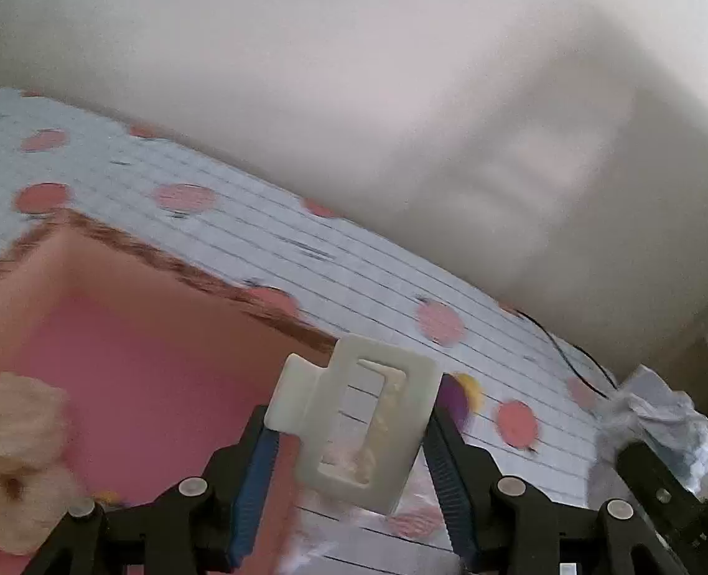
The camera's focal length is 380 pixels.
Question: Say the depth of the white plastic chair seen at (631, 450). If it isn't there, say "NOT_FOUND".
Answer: NOT_FOUND

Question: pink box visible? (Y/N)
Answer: Y.

